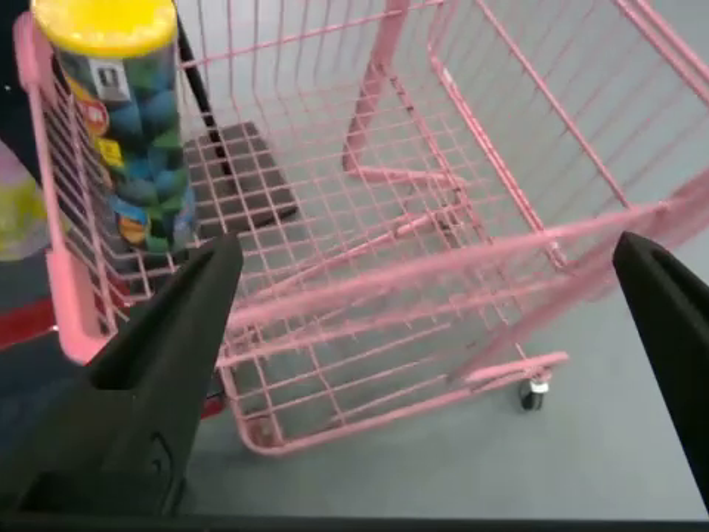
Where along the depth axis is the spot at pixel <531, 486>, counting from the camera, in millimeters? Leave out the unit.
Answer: 896
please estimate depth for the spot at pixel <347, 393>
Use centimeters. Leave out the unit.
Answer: 94.0
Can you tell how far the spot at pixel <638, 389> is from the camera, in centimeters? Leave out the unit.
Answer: 97.6
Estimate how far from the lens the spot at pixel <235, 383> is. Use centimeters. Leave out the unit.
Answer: 88.5
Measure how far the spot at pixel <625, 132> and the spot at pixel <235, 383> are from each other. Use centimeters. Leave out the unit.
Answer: 123.0
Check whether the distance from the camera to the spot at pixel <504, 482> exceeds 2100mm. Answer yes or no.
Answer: no
